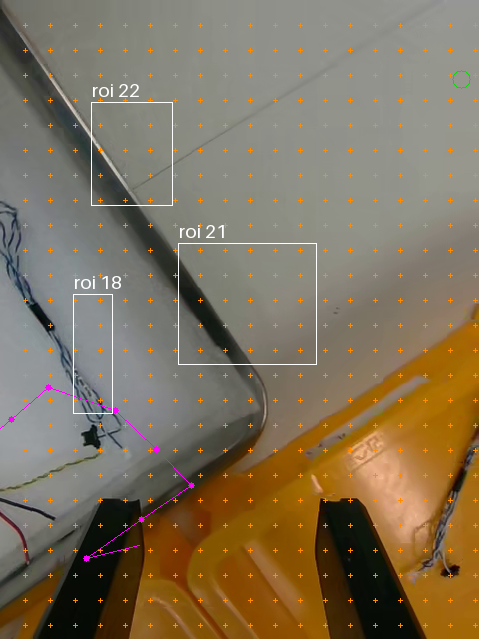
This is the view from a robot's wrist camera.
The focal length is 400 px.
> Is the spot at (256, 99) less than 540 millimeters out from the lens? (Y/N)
Y
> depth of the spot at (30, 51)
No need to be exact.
The camera is 224 millimeters from the spot at (30, 51).
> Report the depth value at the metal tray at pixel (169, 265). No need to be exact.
Roughly 225 millimeters from the viewpoint.
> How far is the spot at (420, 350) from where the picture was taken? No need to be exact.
Looks like 287 millimeters.
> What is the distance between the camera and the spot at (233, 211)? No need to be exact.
257 millimeters from the camera.
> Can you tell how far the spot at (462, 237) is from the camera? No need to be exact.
Roughly 281 millimeters.
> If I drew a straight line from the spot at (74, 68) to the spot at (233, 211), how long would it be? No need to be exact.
Estimated: 126 millimeters.
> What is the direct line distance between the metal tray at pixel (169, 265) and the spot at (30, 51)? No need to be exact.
Best guess: 147 millimeters.
